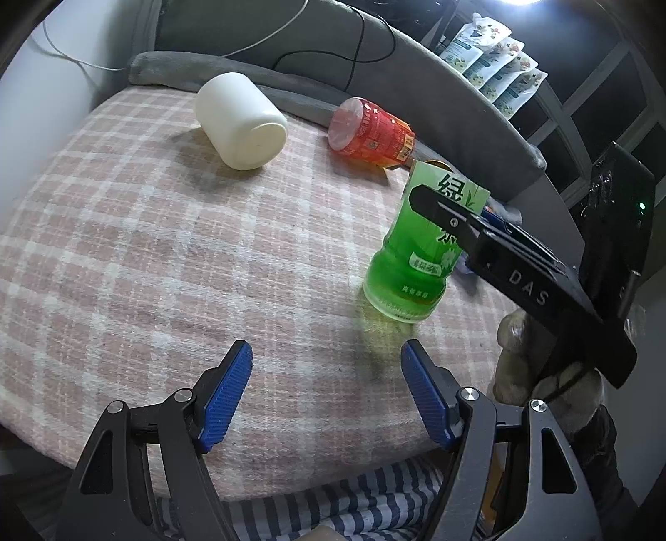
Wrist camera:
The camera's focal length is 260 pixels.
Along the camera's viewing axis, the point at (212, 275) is 6.6 inches out.
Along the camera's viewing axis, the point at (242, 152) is 7.9 inches out.
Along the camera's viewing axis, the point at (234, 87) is 7.2 inches out.
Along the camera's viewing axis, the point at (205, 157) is 8.5 inches out.
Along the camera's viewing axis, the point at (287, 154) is 10.7 inches out.
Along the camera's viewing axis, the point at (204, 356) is 5.5 inches out.
